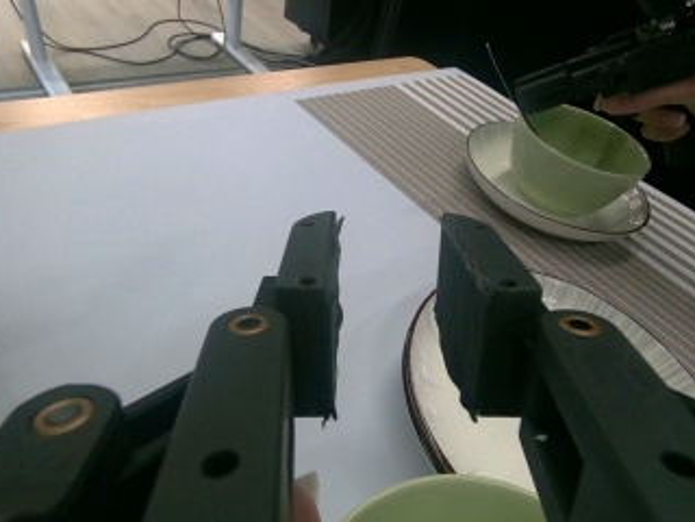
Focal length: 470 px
<question>Does pixel [64, 312] or pixel [526, 181] sit farther from the camera?
[A] pixel [64, 312] [B] pixel [526, 181]</question>
<answer>B</answer>
<question>How far away from the viewer does pixel [1, 312] sit?
[A] 10 in [B] 6 in</question>
<answer>A</answer>
<question>At what distance from the camera does pixel [185, 75] appear?
[A] 72 in [B] 44 in</question>
<answer>A</answer>
<question>Given pixel [641, 392] and pixel [27, 107], return the one closer to the camera.
[A] pixel [641, 392] [B] pixel [27, 107]</question>
<answer>A</answer>
<question>Work out how far pixel [498, 192] is from the camera's viewpoint.
[A] 16 in [B] 69 in [C] 33 in [D] 144 in</question>
<answer>A</answer>
<question>If you stretched a string from pixel [641, 392] straight to pixel [64, 312], how long would it be?
[A] 11 in [B] 19 in</question>
<answer>A</answer>
